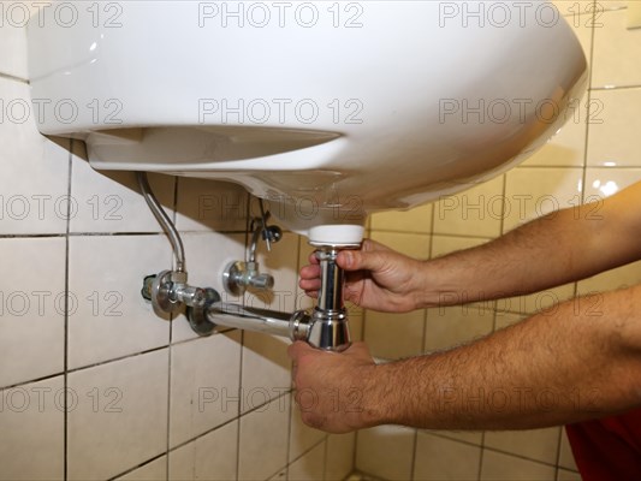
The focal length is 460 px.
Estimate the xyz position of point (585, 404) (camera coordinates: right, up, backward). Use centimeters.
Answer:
(22, -14, -39)

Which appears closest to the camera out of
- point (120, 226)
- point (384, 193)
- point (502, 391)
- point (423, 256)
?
point (502, 391)

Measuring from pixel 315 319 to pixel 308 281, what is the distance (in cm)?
14

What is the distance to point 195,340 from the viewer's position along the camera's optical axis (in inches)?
27.5

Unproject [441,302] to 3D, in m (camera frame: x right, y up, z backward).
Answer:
(0.19, -0.10, -0.73)

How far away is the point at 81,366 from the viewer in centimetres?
55

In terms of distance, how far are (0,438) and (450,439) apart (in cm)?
90

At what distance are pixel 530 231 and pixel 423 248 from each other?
1.13ft

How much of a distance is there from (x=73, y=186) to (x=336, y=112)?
0.35 m

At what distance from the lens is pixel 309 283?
2.31 ft

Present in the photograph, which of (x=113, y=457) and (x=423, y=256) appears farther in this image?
(x=423, y=256)

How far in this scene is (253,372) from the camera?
2.72 feet

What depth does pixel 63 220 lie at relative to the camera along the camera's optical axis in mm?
511

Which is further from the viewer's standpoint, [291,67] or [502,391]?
[502,391]

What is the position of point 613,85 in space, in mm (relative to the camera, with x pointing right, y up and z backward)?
(563, 297, -881)

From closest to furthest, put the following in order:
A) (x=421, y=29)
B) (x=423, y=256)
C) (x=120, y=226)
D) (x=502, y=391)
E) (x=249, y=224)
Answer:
(x=421, y=29) → (x=502, y=391) → (x=120, y=226) → (x=249, y=224) → (x=423, y=256)

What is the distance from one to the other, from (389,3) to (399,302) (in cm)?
49

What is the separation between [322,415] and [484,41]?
381 mm

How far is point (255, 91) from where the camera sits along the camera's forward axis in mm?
336

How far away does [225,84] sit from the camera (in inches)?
13.4

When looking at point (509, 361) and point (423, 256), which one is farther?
point (423, 256)

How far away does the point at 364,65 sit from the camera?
0.32m

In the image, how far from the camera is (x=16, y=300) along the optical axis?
479 mm
